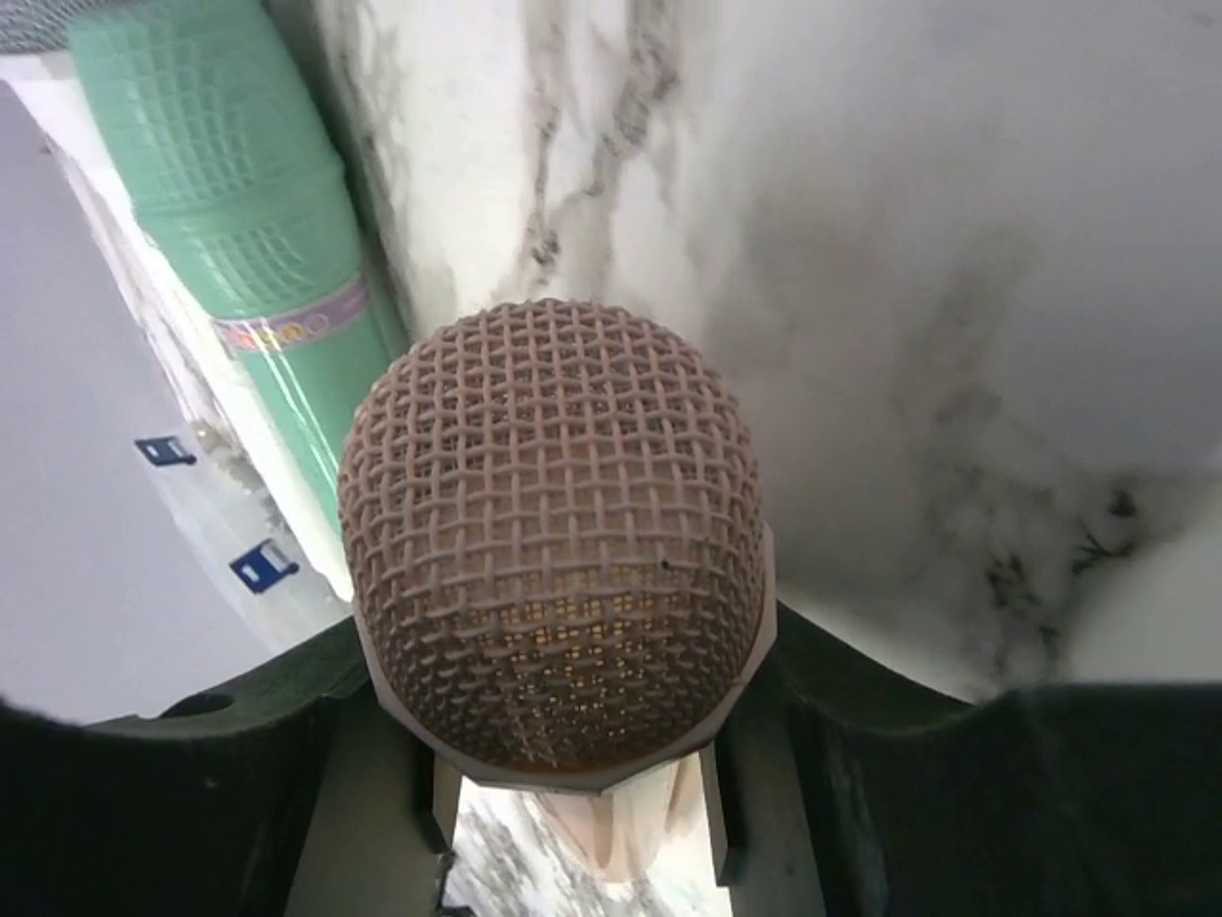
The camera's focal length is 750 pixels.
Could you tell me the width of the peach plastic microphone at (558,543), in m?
I'd put it at 0.05 m.
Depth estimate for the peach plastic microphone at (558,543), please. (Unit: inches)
I'd say 3 in.
